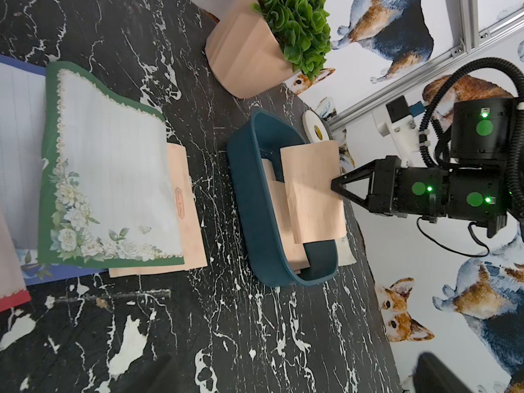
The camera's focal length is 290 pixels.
State the distance between the gripper fingertips and the dark teal storage box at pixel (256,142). Use cm. Answer in a sentence.
Distance from the claw tips to the dark teal storage box is estimated at 31.2 cm.

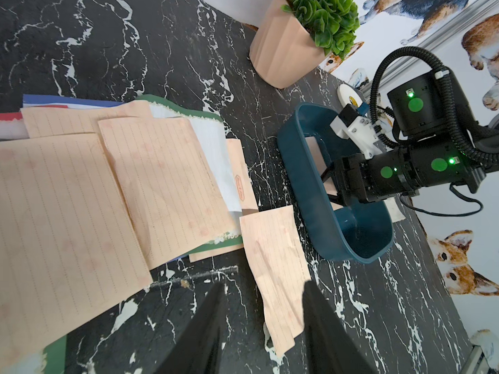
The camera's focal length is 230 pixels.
State the distance between the gripper fingertips and the stationery paper at pixel (45,261). Use cm. Answer in a sentence.
Distance from the claw tips to the stationery paper at pixel (45,261) is estimated at 16.8 cm.

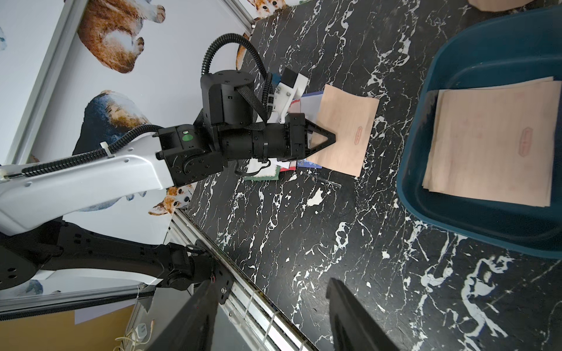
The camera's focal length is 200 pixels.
State the distance between the gripper fingertips and the dark teal storage box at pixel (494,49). Use cm. Answer in a sentence.
Distance from the claw tips to the dark teal storage box is estimated at 38.8 cm.

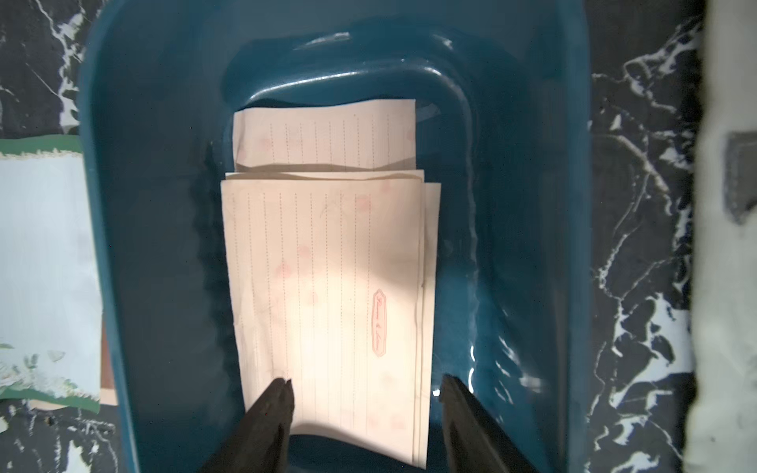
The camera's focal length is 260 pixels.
State the distance between the gripper fingertips and the dark teal storage box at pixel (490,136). Use cm. Answer in a sentence.
Distance from the claw tips to the dark teal storage box is estimated at 11.1 cm.

